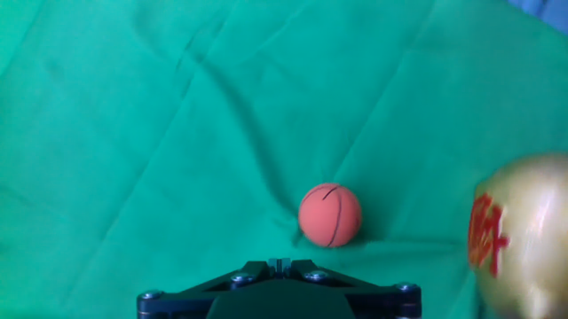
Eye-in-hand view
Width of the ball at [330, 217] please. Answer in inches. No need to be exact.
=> 2 in.
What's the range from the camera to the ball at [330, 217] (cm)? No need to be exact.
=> 37 cm.
